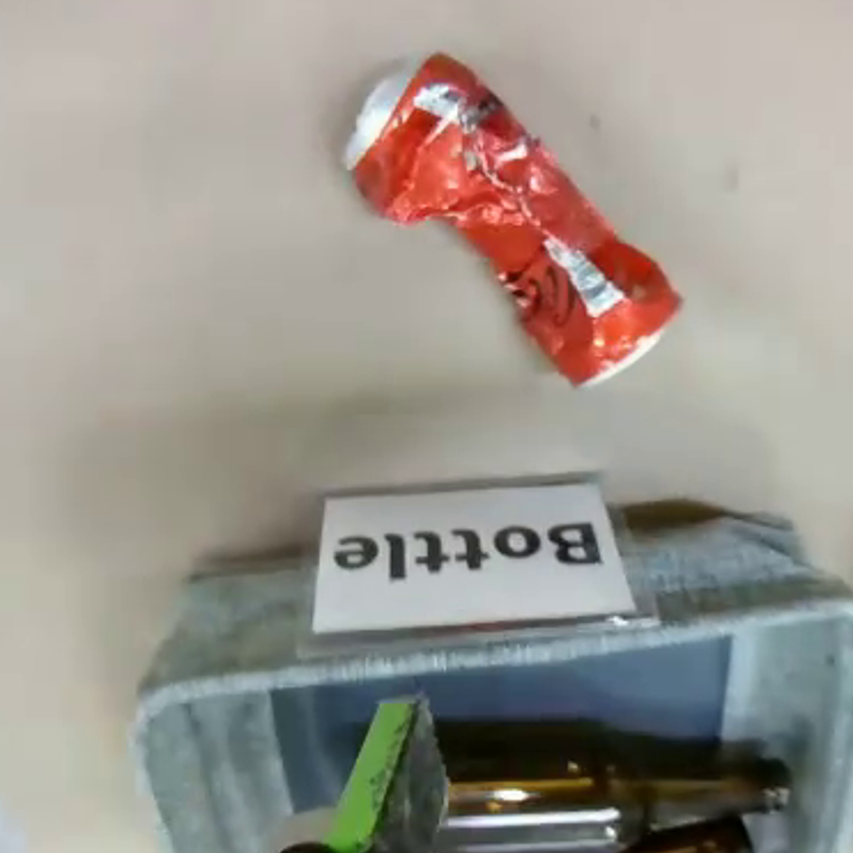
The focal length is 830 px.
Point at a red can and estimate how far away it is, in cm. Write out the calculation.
Pixel: (440, 152)
Endpoints: (375, 88), (633, 360)
Apparent size = sqrt((633 - 375)**2 + (360 - 88)**2) = 375 px
Real size ~ 12.9 cm
Depth = focal length * real size / apparent size = 830 * 12.9 / 375 = 28.6 cm
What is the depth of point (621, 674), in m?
0.374
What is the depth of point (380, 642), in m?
0.271
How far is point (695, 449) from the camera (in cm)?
35.2
